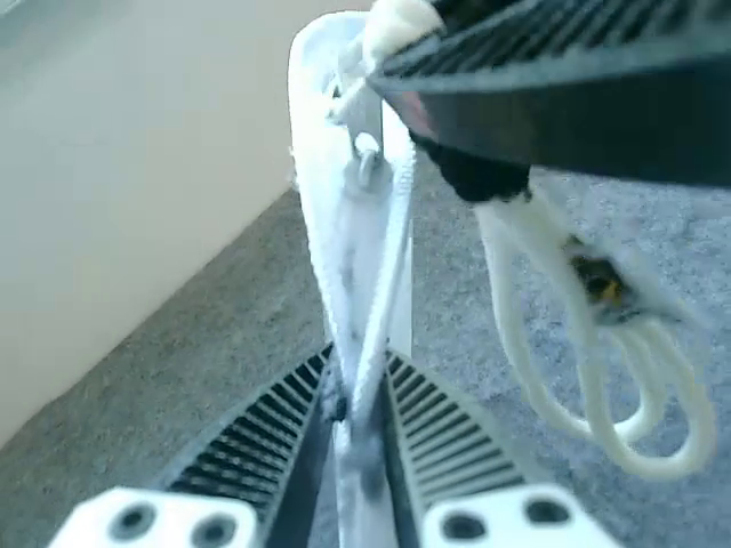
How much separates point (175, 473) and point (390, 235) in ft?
0.262

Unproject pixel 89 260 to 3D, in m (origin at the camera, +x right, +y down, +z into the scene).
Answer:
(-0.237, -0.011, 0.444)

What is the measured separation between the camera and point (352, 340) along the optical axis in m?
0.137

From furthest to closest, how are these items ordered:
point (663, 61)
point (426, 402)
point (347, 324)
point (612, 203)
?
point (612, 203) > point (347, 324) > point (426, 402) > point (663, 61)

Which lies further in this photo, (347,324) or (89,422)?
(89,422)

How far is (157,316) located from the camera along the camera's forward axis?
1.520ft

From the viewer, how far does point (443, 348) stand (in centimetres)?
31.5

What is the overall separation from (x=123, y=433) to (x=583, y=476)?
31.8cm

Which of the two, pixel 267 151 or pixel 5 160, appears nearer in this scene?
pixel 5 160

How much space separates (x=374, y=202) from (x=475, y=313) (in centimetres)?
19.4

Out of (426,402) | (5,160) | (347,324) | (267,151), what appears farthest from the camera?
(267,151)

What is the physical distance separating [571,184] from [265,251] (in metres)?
0.255

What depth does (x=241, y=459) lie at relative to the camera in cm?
9.3

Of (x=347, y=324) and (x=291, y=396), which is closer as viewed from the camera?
(x=291, y=396)

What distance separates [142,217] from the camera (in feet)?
1.489

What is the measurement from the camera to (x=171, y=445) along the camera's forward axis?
1.178 ft

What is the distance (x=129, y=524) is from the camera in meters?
0.077

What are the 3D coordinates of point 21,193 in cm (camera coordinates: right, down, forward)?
(-26.3, -6.1, 39.4)

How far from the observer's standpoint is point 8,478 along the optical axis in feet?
1.350

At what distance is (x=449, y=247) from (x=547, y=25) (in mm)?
279

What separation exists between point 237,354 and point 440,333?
0.160 meters

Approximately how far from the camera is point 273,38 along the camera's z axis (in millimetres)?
452

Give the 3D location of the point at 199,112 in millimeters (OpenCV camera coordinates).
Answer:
(-143, -138, 443)
